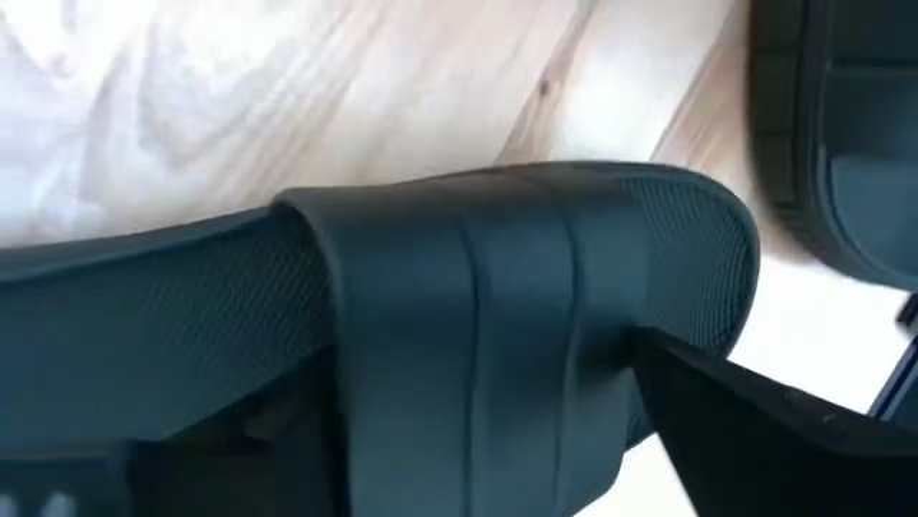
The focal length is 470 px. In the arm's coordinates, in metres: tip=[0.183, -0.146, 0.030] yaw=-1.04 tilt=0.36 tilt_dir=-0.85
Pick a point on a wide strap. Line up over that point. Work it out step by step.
Wide strap: pixel (474, 316)
Going straight down, the gripper lands at: (506, 344)
Error right in the picture ≈ -0.013 m
Error up in the picture ≈ 0.013 m
Picture right, in the arm's axes = (cos(yaw), sin(yaw)) = (cos(-1.04), sin(-1.04)) = (0.506, -0.862)
Picture up, in the arm's axes = (-sin(yaw), cos(yaw)) = (0.862, 0.506)
Move = error right · picture right + error up · picture up = -0.013 · (0.506, -0.862) + 0.013 · (0.862, 0.506) = (0.005, 0.018) m
New position = tip + move = (0.183, -0.146) + (0.005, 0.018) = (0.188, -0.128) m
Length of the move = √(0.005² + 0.018²) = 0.019 m
Lined up already (within 0.02 m)? 0.019 < 0.02, so yes
